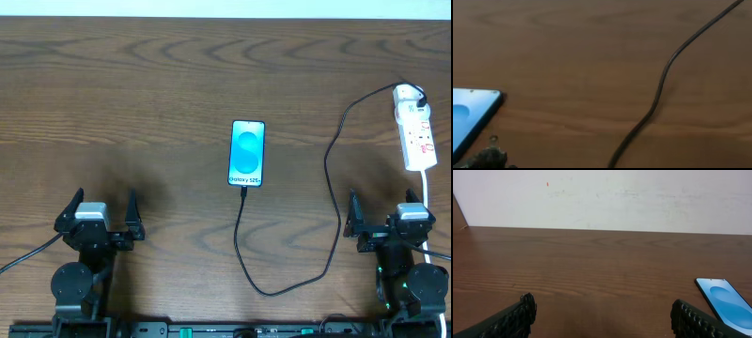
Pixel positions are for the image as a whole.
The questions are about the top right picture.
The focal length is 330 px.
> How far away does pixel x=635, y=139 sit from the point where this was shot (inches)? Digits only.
12.5
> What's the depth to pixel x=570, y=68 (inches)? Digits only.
16.7
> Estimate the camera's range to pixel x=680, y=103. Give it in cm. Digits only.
35.1
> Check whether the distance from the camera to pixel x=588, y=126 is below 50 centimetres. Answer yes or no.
yes
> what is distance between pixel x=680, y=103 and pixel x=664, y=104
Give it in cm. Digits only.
1.8
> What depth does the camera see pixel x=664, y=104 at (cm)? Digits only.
35.2
